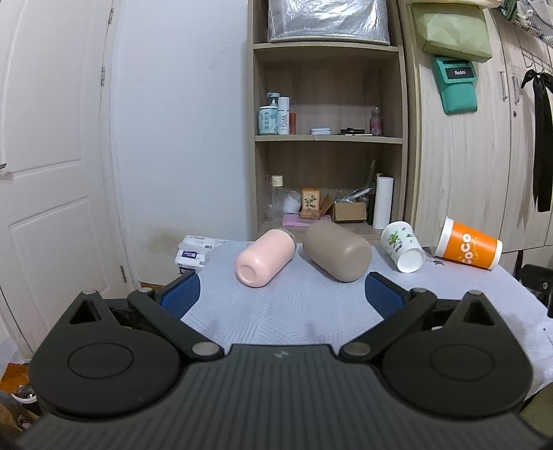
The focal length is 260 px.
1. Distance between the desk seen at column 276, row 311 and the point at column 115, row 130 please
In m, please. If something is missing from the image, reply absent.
approx. 1.344m
